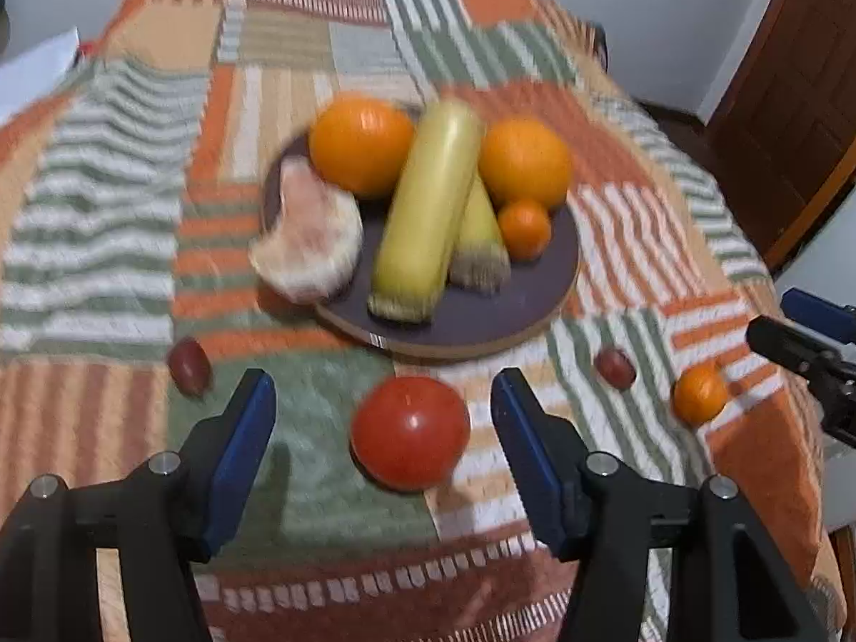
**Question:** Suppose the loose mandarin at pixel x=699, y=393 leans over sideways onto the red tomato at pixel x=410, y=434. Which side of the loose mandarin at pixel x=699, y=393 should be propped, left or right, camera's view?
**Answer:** left

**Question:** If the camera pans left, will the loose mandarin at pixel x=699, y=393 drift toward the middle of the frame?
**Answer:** no

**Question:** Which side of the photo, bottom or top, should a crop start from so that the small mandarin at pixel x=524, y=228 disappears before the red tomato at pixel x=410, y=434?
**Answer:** top

